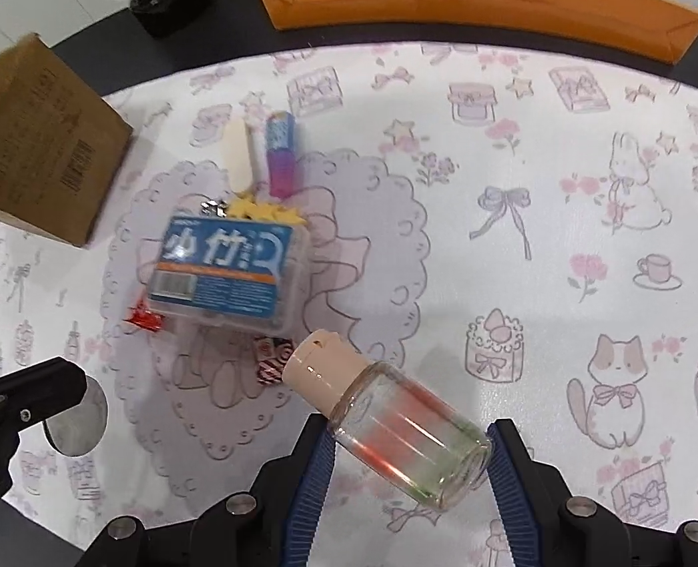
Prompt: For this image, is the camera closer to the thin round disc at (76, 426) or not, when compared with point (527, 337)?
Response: yep

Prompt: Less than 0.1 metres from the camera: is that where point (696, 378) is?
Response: nope

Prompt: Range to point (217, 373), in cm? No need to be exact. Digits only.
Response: 23

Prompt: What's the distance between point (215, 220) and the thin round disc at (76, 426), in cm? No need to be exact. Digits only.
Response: 13

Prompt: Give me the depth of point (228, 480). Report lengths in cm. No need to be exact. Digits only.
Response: 21

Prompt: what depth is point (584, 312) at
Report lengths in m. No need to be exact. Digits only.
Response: 0.20

